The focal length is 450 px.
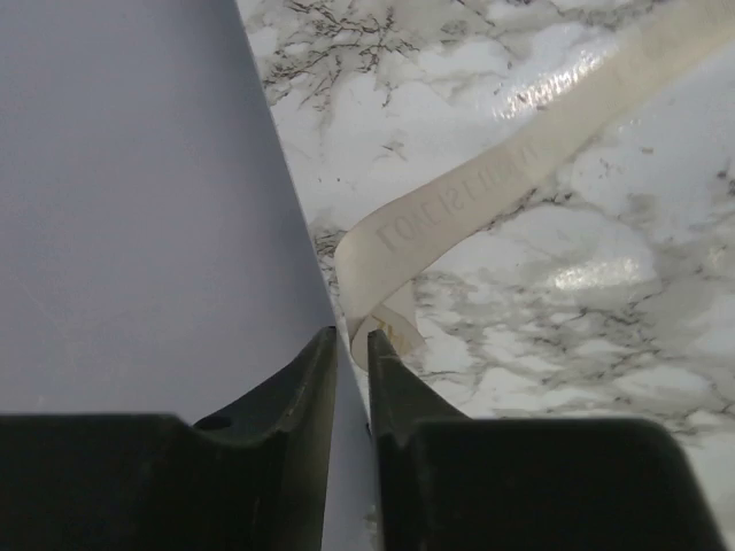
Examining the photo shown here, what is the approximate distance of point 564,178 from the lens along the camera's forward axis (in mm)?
238

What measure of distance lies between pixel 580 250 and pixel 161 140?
0.264 meters

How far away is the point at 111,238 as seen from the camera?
0.256m

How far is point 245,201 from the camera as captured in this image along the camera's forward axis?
13.22 inches

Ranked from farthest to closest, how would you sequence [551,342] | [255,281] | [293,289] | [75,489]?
[293,289] → [255,281] → [551,342] → [75,489]

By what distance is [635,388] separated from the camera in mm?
256

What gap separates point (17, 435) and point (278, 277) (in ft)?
1.051

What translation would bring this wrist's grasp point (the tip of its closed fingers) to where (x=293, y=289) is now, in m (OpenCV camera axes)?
(-0.055, -0.012, 0.208)

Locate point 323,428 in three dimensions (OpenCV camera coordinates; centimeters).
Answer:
(-1.1, 3.6, 10.8)

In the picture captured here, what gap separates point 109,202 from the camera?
0.257 m

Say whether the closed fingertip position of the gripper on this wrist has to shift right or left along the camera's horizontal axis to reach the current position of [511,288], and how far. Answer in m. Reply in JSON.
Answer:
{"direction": "right", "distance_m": 0.092}

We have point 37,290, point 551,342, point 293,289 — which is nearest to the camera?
point 37,290

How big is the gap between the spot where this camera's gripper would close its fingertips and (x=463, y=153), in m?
0.157

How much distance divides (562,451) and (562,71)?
0.237 metres

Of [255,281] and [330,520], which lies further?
[330,520]

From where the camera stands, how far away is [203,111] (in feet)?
1.031

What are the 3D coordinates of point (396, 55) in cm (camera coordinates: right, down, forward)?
(1.5, -13.2, 26.1)

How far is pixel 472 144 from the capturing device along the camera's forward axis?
0.841 feet

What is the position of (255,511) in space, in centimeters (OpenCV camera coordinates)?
(-1.5, 3.0, 5.7)

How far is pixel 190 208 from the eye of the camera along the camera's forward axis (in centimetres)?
29.8

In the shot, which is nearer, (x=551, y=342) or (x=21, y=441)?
(x=21, y=441)

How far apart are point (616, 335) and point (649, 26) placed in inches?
6.08

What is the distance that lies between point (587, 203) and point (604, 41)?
0.077m

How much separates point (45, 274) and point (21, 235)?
2.2 cm

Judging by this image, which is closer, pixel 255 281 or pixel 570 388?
pixel 570 388

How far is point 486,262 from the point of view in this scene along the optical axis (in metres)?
0.277

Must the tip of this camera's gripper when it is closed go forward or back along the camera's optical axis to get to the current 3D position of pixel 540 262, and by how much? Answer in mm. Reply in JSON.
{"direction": "forward", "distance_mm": 110}
